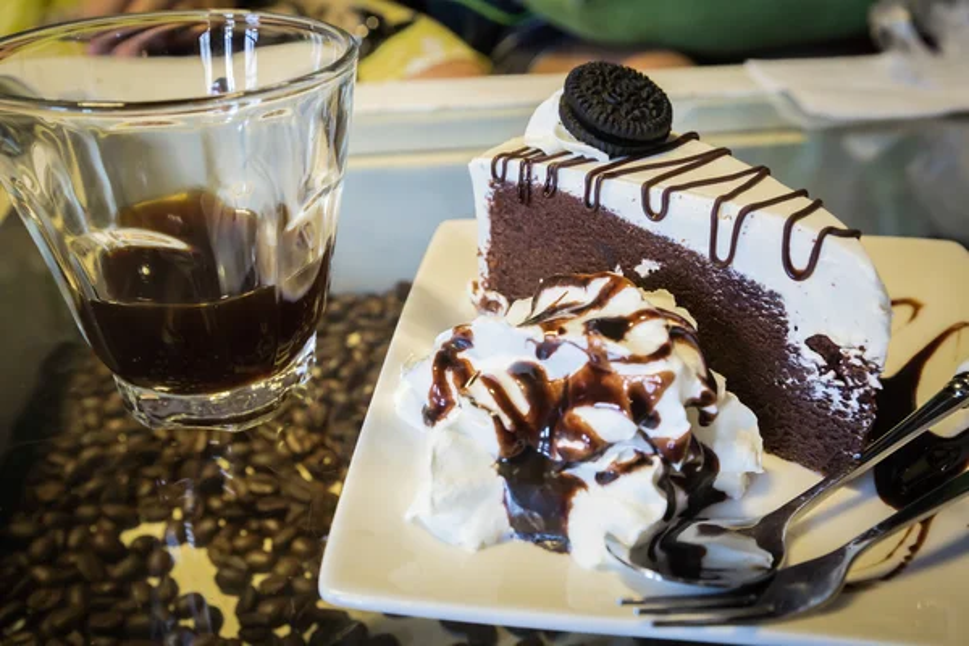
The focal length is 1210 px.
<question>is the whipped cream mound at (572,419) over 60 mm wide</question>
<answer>yes</answer>
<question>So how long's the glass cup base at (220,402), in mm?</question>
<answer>52 mm</answer>
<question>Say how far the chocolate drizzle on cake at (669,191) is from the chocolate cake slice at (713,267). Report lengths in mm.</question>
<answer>25 mm</answer>
